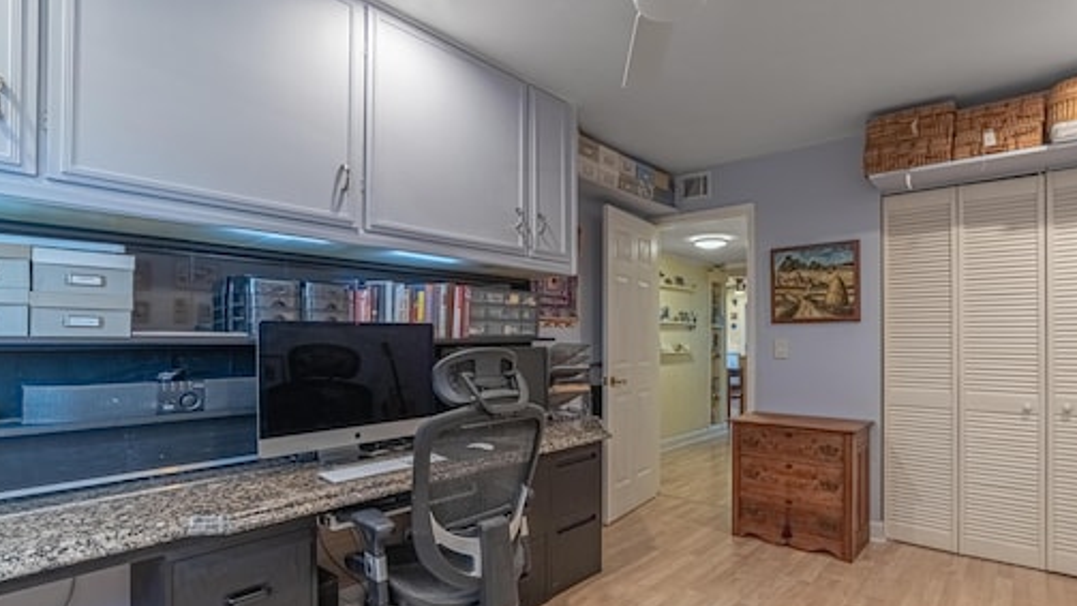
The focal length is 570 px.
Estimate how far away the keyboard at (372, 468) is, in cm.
206.4
